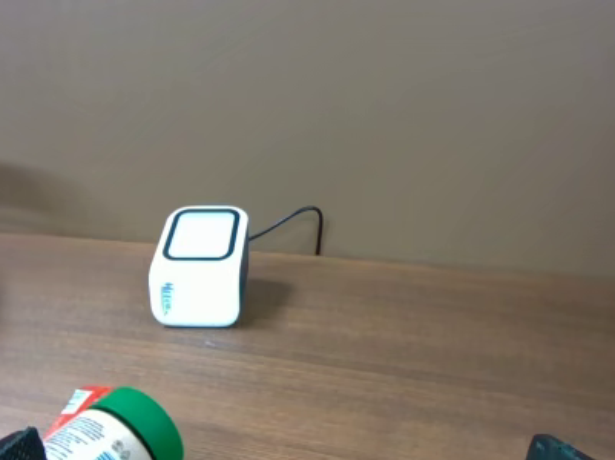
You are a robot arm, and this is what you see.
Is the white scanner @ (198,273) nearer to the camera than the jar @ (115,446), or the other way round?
The jar is the nearer one.

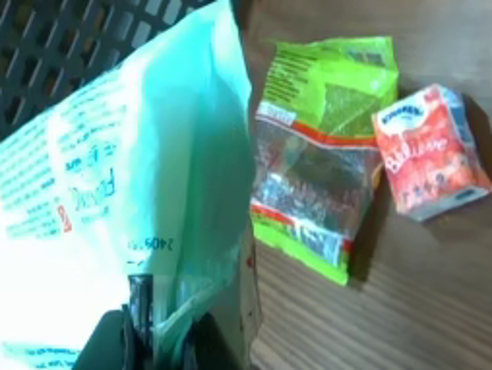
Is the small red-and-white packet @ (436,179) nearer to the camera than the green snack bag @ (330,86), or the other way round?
The small red-and-white packet is the nearer one.

